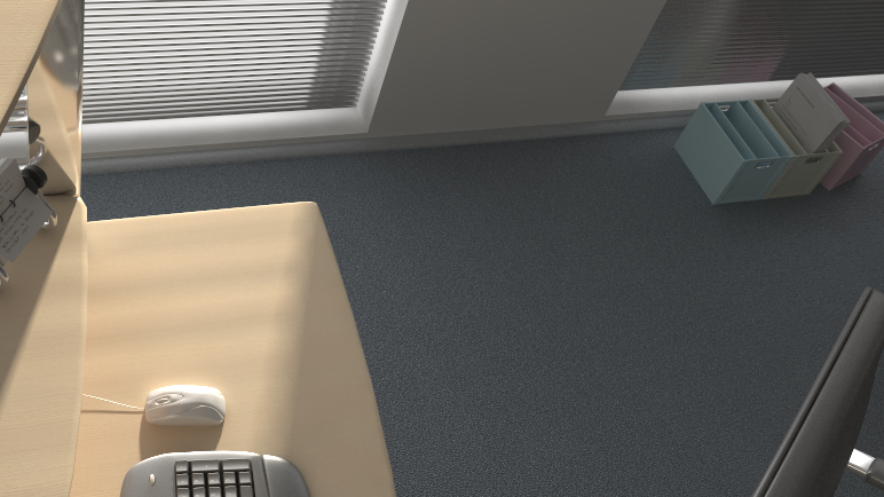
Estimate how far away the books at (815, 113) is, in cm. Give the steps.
Edge pixels: (788, 86), (833, 142)
Physical size ≈ 22.0 cm
Size in the image = √((833 - 788)² + (142 - 86)²) = 72 px
Focal length ≈ 1020 px
Depth = focal length × physical size / size in the image = 1020 × 22.0 / 72 = 311.7 cm
